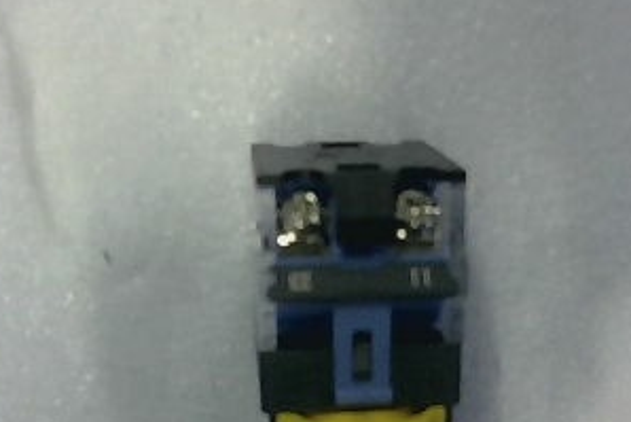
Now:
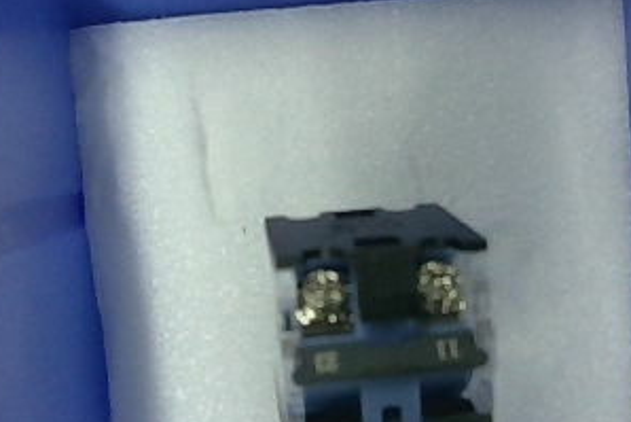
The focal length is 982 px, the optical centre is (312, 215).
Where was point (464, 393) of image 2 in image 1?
moved
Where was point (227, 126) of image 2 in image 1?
[66, 63]
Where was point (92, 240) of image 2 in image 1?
out of view
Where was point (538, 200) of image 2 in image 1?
[629, 189]
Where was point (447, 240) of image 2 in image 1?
moved
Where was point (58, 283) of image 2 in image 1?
out of view
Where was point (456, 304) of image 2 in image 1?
moved
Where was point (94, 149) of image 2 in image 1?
out of view
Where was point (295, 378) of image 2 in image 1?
moved
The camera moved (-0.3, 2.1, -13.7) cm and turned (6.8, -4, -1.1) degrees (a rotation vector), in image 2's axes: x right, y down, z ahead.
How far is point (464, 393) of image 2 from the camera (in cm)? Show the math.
Match in image 1: it moved, so can't triangulate
Depth by eye ≈ 14.7 cm
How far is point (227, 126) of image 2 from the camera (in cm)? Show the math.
Match in image 1: (66, 63)
Lens distortion: small
Without the rotation = (66, 63) rotated by (-6.8, 4, 1.1) degrees = (142, 178)
Disparity in x = 142 - 227 = -85 px
Pixels from centre = 142 - 312 = -170 px
Depth = (focal length · move right - pixels from centre · move ahead) / disparity = (982 · (-0.3) - (-170) · (-13.7)) / (-85) = (-294.6 - 2329) / (-85) = -2623.6 / (-85) = 30.9 cm
